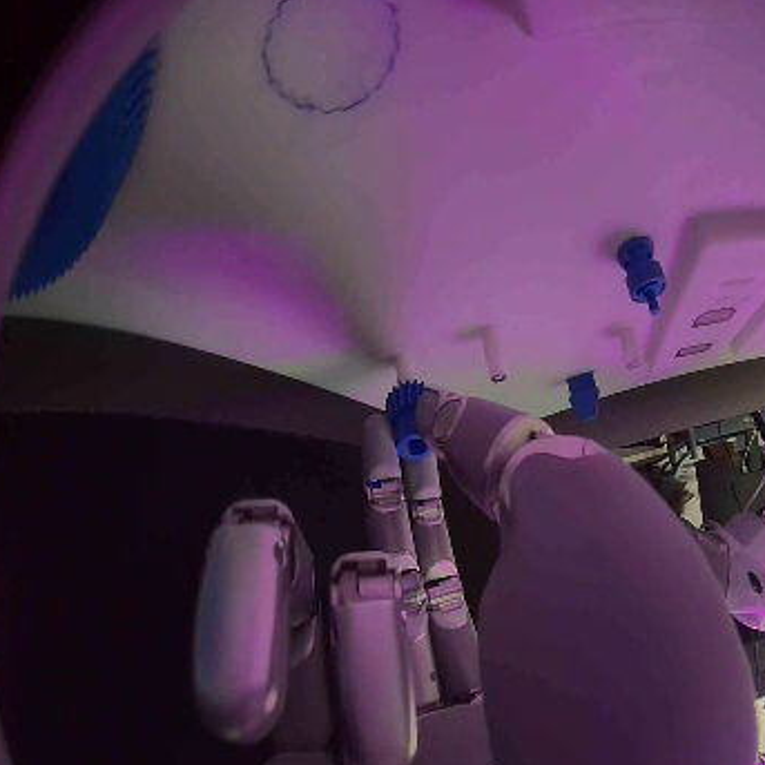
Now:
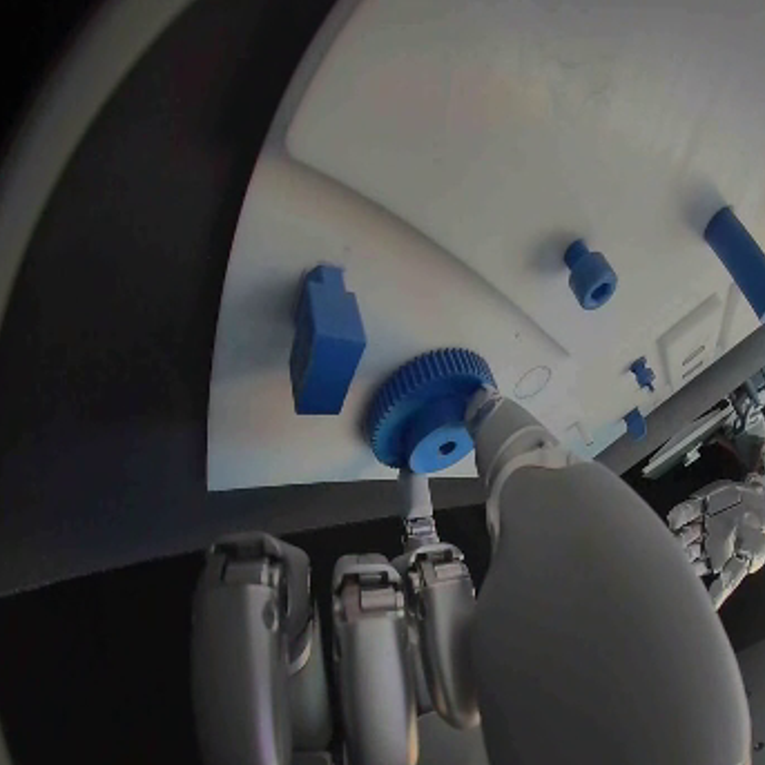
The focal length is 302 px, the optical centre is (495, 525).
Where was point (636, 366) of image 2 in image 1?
[635, 250]
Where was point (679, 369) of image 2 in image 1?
[683, 329]
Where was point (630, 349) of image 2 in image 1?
[642, 179]
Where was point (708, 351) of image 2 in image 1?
[727, 330]
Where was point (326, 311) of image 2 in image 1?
moved
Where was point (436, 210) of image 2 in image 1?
out of view
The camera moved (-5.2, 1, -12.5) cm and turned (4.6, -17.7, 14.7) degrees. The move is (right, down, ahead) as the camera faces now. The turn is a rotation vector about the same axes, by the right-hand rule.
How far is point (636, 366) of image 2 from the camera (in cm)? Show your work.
Same point in image 1: (635, 250)
Lens distortion: too large to triangulate
Depth by eye ≈ 19.8 cm
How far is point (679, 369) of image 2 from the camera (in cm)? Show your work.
Same point in image 1: (683, 329)
Lens distortion: too large to triangulate
Depth by eye ≈ 23.0 cm
